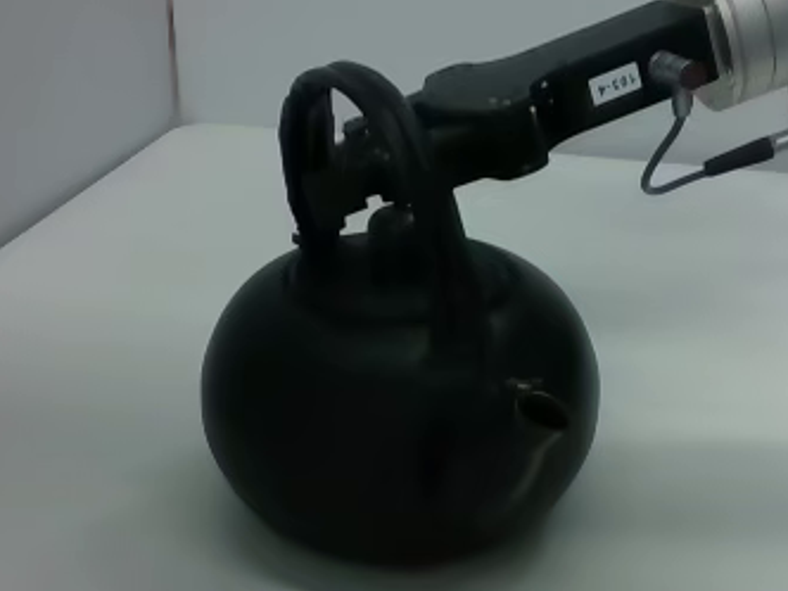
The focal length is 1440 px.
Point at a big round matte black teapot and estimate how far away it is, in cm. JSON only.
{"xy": [402, 392], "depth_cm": 42.8}
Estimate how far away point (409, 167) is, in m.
0.411
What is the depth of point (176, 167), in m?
0.835
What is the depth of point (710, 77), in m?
0.469
